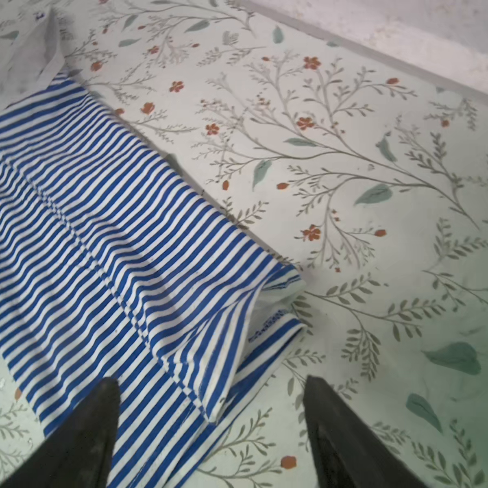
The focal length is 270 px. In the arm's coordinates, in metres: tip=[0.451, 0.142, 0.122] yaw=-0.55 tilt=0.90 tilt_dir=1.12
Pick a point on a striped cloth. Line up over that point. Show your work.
Striped cloth: at (122, 285)
Where the gripper would land: (229, 386)
Gap right in the image ≈ -0.087 m
Gap up in the image ≈ 0.066 m
Image right, in the arm's axes = (cos(yaw), sin(yaw)) = (cos(-0.55), sin(-0.55)) = (0.853, -0.523)
Image up, in the arm's axes = (-sin(yaw), cos(yaw)) = (0.523, 0.853)
Move = gap right × image right + gap up × image up = -0.087 × (0.853, -0.523) + 0.066 × (0.523, 0.853) = (-0.040, 0.102) m
New position = tip + move = (0.451, 0.142) + (-0.040, 0.102) = (0.411, 0.244) m
Length of the move = √((-0.040)² + 0.102²) = 0.110 m
Lined up already (within 0.02 m)? 0.110 ≥ 0.02, so no
